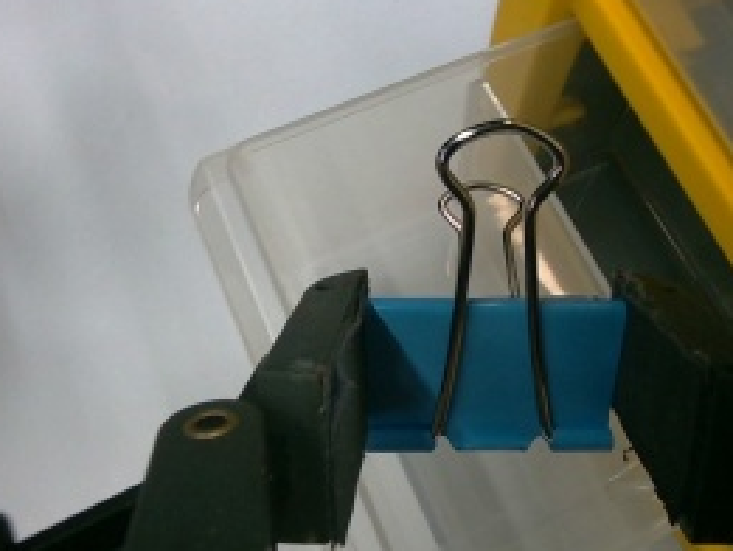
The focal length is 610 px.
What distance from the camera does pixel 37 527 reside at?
0.217m

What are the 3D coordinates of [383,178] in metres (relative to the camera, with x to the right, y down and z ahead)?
(0.006, -0.029, 0.187)

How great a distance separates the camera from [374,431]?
0.089m

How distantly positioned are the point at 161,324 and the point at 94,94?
0.113 metres

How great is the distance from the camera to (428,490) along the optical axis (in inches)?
8.43

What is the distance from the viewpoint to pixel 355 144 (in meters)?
0.167

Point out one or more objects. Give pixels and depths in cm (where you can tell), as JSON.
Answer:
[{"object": "clear plastic drawer", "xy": [310, 212]}, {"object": "blue binder clip", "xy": [492, 369], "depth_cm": 8.2}]

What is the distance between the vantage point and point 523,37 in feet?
0.512

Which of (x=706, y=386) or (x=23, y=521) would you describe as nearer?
(x=706, y=386)

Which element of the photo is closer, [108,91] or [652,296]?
[652,296]

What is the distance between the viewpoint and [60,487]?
0.727ft

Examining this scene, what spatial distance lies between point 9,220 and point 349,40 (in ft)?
0.533

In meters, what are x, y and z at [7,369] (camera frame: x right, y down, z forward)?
(-0.130, 0.034, 0.238)

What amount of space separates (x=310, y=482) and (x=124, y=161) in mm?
233

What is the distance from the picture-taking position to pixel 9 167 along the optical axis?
0.270 m

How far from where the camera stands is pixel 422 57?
0.284 m

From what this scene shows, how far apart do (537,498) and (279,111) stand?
192 millimetres

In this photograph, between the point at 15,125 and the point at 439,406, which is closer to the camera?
the point at 439,406
